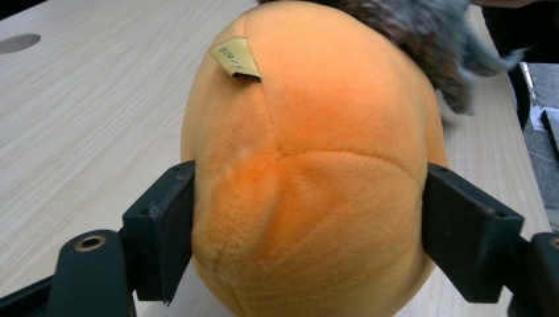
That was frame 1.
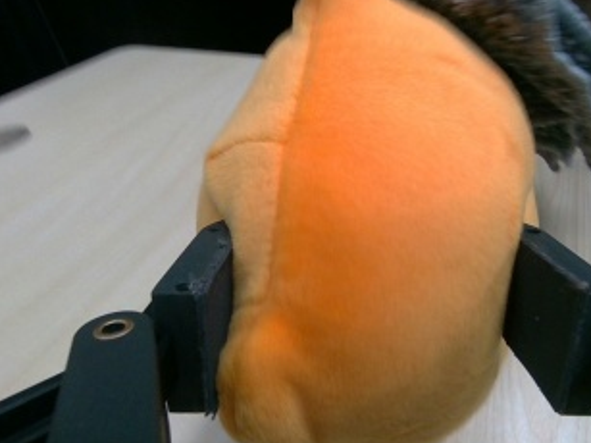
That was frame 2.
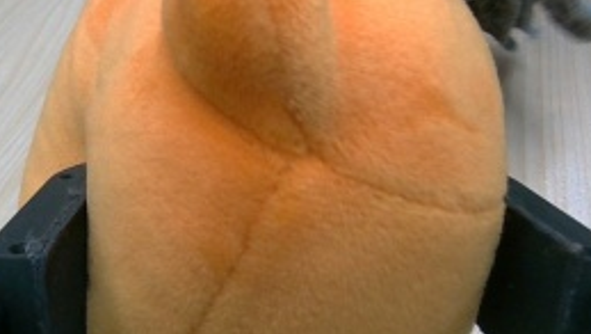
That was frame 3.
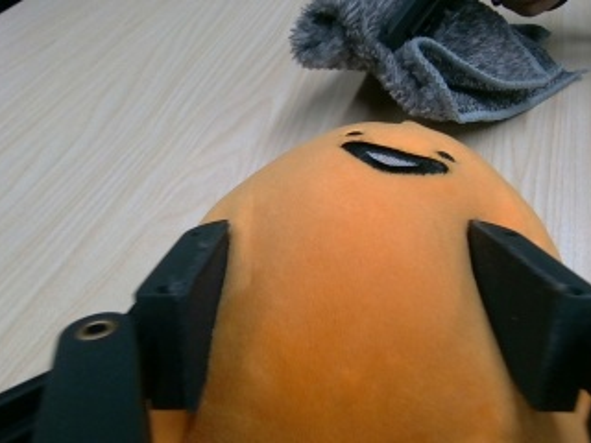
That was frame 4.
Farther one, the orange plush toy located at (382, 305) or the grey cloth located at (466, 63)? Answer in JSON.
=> {"result": "grey cloth"}
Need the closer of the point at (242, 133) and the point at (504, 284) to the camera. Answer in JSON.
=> {"result": "point at (504, 284)"}
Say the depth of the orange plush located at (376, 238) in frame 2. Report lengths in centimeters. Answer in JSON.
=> {"result_cm": 6.6}
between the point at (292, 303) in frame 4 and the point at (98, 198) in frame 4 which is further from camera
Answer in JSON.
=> {"result": "point at (98, 198) in frame 4"}
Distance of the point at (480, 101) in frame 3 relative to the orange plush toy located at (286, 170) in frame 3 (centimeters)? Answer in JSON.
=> {"result_cm": 2.6}
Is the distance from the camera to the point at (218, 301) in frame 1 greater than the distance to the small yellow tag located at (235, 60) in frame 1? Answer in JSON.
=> {"result": true}
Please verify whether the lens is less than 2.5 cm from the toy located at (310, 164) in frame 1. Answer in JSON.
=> {"result": false}
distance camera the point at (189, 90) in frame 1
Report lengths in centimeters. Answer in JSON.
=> {"result_cm": 25.8}
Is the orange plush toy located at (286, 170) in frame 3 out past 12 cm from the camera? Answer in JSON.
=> {"result": false}
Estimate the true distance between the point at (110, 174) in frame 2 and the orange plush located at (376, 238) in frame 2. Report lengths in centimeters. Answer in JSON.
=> {"result_cm": 30.7}
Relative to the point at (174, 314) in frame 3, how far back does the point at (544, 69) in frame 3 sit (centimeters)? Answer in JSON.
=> {"result_cm": 16.9}
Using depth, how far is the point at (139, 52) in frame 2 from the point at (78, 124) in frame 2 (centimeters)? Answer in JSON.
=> {"result_cm": 20.3}
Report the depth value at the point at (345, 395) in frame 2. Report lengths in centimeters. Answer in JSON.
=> {"result_cm": 6.7}
